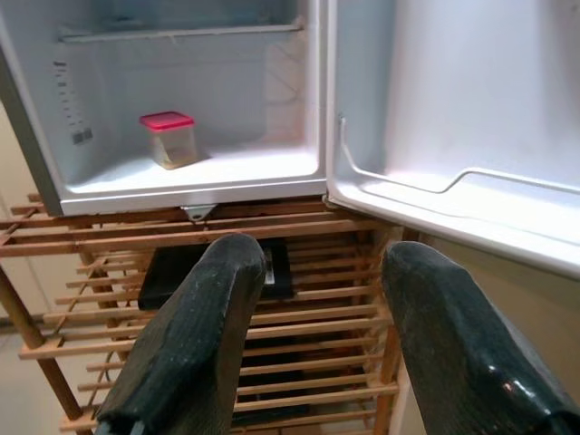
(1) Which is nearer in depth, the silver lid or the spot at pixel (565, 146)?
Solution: I'd need a view that shows the silver lid, and this one doesn't.
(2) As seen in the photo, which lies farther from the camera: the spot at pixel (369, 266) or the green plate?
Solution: I don't see the green plate anywhere in the frame.
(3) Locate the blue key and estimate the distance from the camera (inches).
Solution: No blue key in view, so I can't say.
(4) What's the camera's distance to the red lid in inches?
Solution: I'd say 21.4 in.
